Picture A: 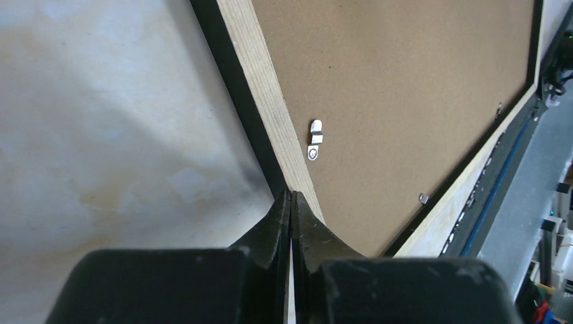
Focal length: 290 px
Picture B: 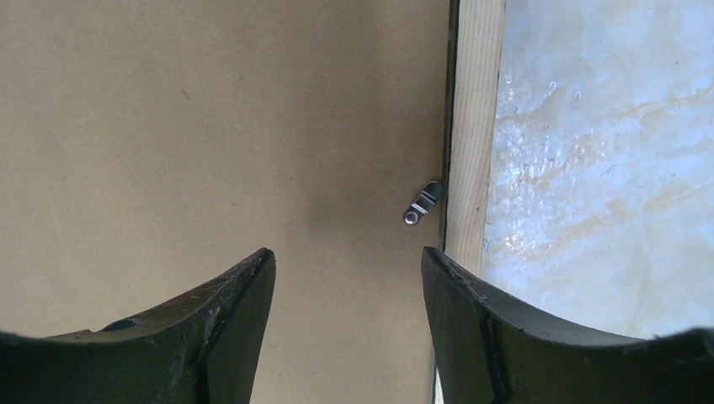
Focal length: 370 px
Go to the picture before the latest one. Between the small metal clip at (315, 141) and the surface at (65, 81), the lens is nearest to the surface at (65, 81).
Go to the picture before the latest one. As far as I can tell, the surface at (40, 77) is 9.5 cm from the camera.
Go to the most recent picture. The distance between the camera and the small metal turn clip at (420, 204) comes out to 15.8 cm.
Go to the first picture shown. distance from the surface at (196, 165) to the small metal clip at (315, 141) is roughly 6.6 cm
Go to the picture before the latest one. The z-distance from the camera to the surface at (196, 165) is 13.6 cm.
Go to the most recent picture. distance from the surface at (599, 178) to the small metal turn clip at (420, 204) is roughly 7.6 cm
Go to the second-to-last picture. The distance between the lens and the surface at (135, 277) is 3.1 cm.
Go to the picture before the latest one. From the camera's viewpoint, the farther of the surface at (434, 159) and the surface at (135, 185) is the surface at (434, 159).
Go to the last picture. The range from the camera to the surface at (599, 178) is 15.3 cm.
